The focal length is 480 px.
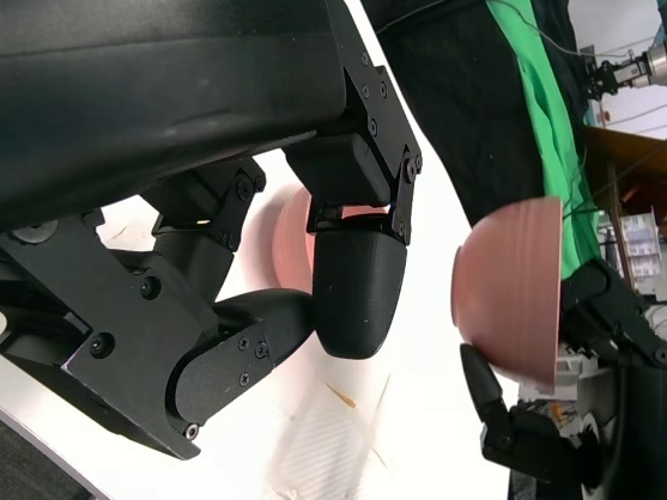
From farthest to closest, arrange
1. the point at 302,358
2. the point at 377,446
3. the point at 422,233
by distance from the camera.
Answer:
the point at 422,233 > the point at 377,446 > the point at 302,358

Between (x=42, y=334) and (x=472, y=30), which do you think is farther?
(x=472, y=30)

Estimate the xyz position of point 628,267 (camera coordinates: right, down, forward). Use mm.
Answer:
(628, 37, 980)

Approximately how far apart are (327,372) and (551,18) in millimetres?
1050

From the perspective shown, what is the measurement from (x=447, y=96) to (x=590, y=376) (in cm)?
66.3

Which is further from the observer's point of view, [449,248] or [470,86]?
[470,86]

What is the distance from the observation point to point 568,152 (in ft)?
3.177

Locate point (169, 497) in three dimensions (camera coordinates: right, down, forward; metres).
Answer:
(-0.088, 0.133, 0.261)

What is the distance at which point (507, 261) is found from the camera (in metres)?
0.244

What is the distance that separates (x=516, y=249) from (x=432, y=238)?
356mm

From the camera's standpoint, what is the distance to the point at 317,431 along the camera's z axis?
1.198 feet

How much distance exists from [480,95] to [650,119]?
1.216 metres

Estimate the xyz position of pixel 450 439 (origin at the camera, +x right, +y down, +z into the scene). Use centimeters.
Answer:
(13.7, 22.1, 55.0)

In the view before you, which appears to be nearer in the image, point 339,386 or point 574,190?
point 339,386

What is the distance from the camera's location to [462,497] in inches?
21.81

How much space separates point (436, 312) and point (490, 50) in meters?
0.473

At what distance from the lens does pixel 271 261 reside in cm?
35.6

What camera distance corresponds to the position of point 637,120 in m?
1.648

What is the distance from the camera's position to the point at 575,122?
3.612 feet

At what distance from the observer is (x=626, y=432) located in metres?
0.211

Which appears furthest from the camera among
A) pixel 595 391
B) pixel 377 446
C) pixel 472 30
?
pixel 472 30

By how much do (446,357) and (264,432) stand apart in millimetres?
311

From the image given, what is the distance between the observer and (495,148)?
2.820 ft
